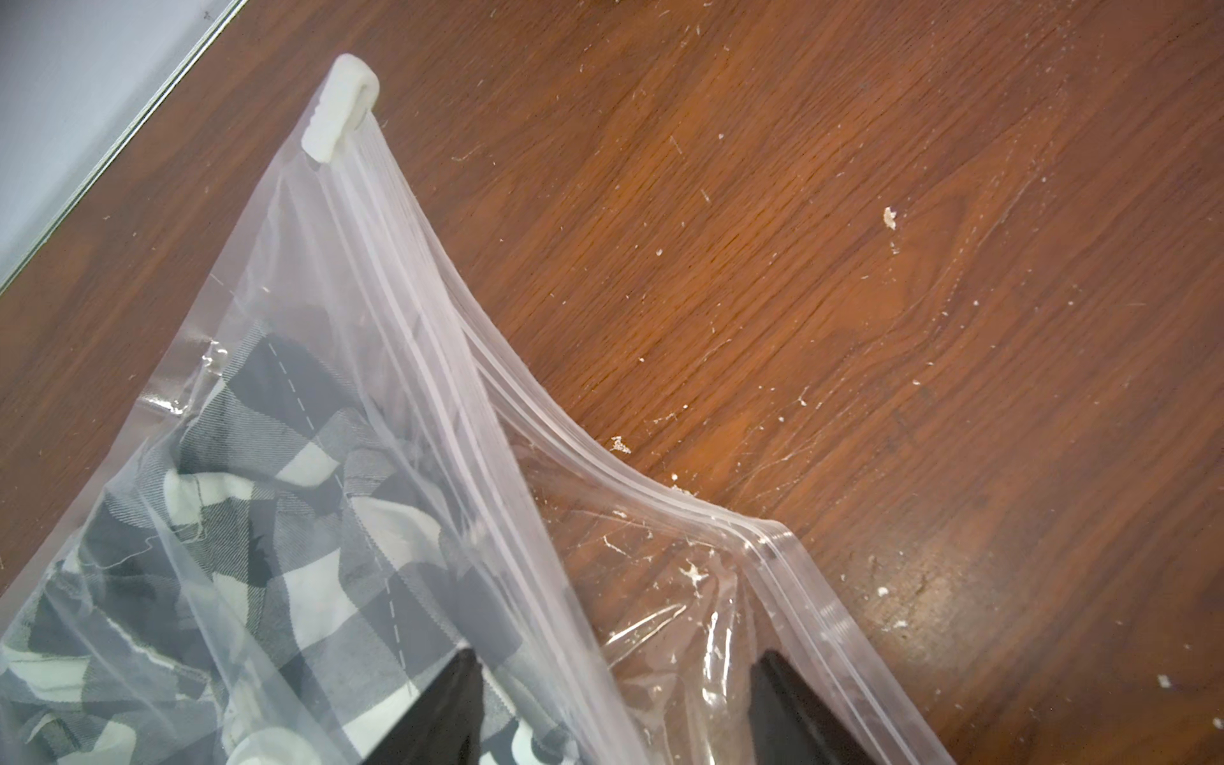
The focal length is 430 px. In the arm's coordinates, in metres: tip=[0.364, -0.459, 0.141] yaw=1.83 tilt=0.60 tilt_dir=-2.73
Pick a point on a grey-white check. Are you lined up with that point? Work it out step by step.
Grey-white check: at (218, 530)
Where the gripper would land, going straight down: (637, 553)
Offset right in the image ≈ -0.209 m
Offset up in the image ≈ 0.011 m
Image right, in the arm's axes = (cos(yaw), sin(yaw)) = (cos(1.83), sin(1.83)) = (-0.256, 0.967)
Image up, in the arm's axes = (-sin(yaw), cos(yaw)) = (-0.967, -0.256)
Move = offset right × image right + offset up × image up = -0.209 × (-0.256, 0.967) + 0.011 × (-0.967, -0.256) = (0.043, -0.205) m
Target = tip + move = (0.364, -0.459) + (0.043, -0.205) = (0.407, -0.664) m
Length of the move = √(0.043² + (-0.205)²) = 0.209 m
Lined up (within 0.02 m)? 0.209 ≥ 0.02, so no
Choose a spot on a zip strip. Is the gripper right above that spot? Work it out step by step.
Zip strip: at (597, 456)
Where the gripper would land, going straight down: (637, 553)
Offset right in the image ≈ -0.019 m
Offset up in the image ≈ 0.042 m
Image right, in the arm's axes = (cos(yaw), sin(yaw)) = (cos(1.83), sin(1.83)) = (-0.256, 0.967)
Image up, in the arm's axes = (-sin(yaw), cos(yaw)) = (-0.967, -0.256)
Move = offset right × image right + offset up × image up = -0.019 × (-0.256, 0.967) + 0.042 × (-0.967, -0.256) = (-0.036, -0.029) m
Target = tip + move = (0.364, -0.459) + (-0.036, -0.029) = (0.328, -0.488) m
Length of the move = √((-0.036)² + (-0.029)²) = 0.046 m
Lined up (within 0.02 m)? 0.046 ≥ 0.02, so no
